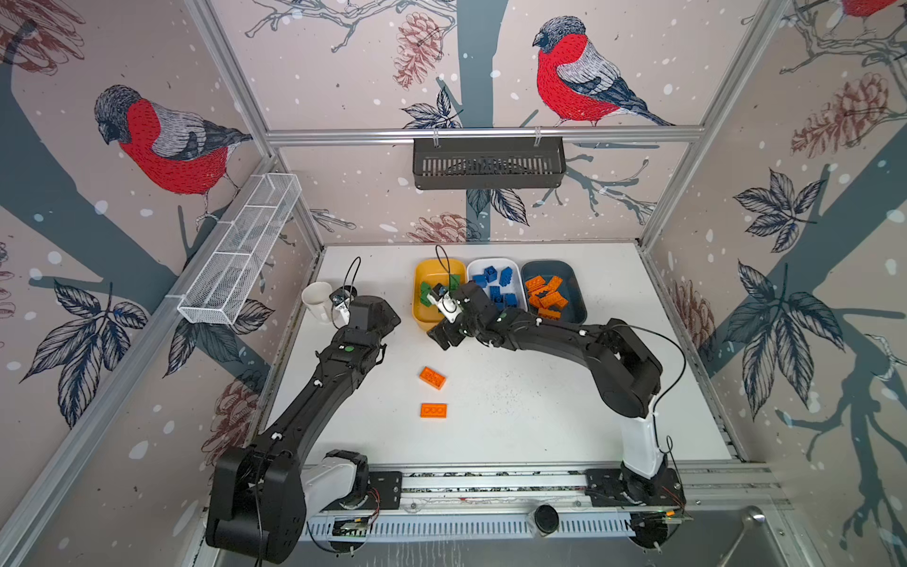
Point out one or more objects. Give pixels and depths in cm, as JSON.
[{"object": "orange lego", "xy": [429, 376], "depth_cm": 90.7}, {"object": "orange lego", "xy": [428, 409], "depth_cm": 85.4}, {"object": "white wire mesh tray", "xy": [263, 207], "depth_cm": 89.4}]
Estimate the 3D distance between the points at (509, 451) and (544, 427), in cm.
10.2
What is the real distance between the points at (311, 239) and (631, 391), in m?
1.102
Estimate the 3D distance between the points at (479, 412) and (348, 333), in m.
0.411
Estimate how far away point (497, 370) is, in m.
0.927
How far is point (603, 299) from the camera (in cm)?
107.8
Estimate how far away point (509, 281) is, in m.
1.107
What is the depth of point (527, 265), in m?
1.079
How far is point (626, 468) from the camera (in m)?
0.654
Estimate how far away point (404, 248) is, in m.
1.247
